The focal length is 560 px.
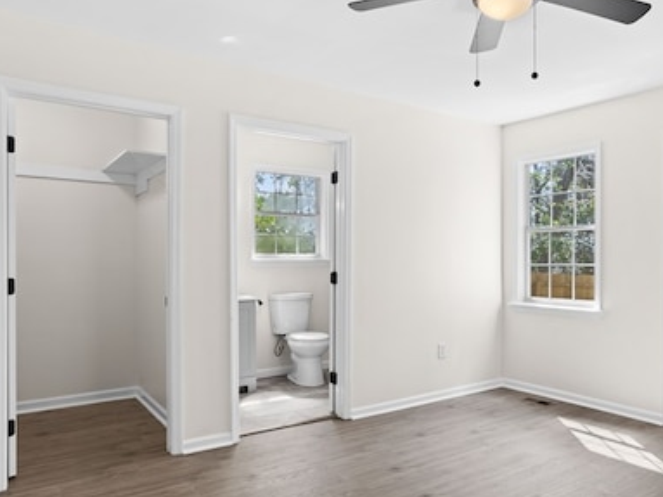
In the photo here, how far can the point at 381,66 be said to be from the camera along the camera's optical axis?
382 centimetres

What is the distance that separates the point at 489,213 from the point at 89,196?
11.8ft

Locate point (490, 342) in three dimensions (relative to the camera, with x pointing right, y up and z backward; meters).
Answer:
(1.53, -0.90, -5.20)

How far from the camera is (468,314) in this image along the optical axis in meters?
5.06

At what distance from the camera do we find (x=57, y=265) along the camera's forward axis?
4.99m

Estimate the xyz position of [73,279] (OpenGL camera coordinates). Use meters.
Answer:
(-2.16, -0.27, -5.05)

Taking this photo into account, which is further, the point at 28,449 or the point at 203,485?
the point at 28,449

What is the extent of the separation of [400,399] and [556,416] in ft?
4.12

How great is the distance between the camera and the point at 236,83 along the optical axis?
3.91 m

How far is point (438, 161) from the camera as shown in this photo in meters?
4.92

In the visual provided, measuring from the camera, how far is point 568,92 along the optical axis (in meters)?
4.17

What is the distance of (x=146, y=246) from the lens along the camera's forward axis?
15.9 ft

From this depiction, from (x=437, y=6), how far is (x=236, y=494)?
109 inches

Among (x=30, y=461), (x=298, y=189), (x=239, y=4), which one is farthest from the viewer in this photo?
(x=298, y=189)

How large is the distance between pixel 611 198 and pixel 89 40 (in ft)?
12.6

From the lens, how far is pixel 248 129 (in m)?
4.01

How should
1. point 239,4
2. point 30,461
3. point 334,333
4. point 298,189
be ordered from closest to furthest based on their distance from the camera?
point 239,4 → point 30,461 → point 334,333 → point 298,189

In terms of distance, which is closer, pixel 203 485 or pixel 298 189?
pixel 203 485

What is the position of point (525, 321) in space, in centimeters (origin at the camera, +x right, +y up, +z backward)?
(182, -68, -506)

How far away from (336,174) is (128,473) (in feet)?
8.19

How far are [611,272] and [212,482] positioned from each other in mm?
3341

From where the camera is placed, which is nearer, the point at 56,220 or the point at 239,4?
the point at 239,4

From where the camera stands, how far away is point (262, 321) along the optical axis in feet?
19.2
